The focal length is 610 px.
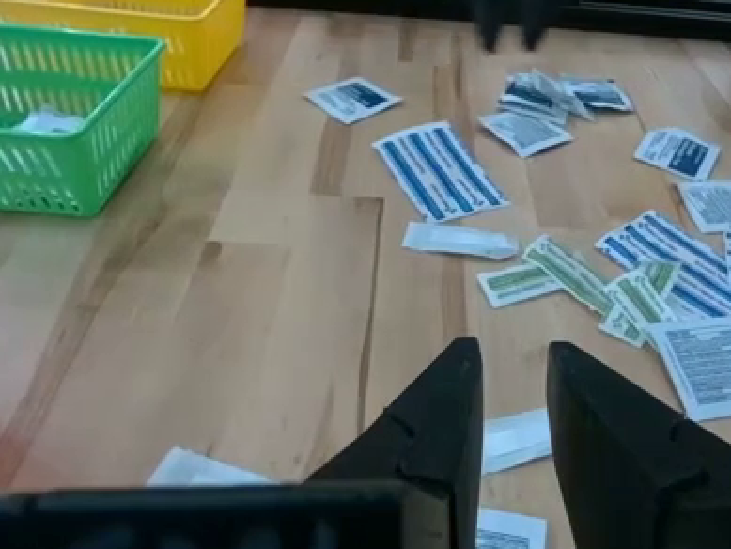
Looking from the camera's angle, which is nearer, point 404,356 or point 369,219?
point 404,356

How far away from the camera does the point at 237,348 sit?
0.893 ft

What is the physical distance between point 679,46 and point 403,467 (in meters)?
0.59

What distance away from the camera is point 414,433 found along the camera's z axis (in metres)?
0.07

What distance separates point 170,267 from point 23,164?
0.267 ft

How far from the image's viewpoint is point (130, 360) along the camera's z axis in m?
0.27

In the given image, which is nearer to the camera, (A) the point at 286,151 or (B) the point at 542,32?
(B) the point at 542,32

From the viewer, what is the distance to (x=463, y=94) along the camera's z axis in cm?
44.2

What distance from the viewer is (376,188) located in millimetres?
356

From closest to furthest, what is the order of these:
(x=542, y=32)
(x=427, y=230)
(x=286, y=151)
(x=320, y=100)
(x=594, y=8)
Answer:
1. (x=542, y=32)
2. (x=427, y=230)
3. (x=286, y=151)
4. (x=320, y=100)
5. (x=594, y=8)

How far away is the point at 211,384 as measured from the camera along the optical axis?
259 millimetres

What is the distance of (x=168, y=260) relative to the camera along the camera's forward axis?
1.033 ft

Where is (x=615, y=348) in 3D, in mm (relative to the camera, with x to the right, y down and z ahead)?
(114, 34, 265)

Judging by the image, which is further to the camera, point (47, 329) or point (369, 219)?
point (369, 219)

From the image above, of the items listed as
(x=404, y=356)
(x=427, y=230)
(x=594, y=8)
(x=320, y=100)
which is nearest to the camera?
(x=404, y=356)

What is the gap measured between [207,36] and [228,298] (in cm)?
21.2

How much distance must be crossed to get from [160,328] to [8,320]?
0.06 metres

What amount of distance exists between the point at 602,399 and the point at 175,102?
0.41 metres

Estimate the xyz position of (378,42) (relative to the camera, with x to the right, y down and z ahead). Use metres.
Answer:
(0.012, -0.195, 0.510)

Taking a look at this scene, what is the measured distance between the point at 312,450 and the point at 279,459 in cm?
1.2

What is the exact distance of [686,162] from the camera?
378mm

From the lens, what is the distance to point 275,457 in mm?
234

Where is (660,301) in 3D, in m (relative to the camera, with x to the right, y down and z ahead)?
(0.143, 0.013, 0.278)
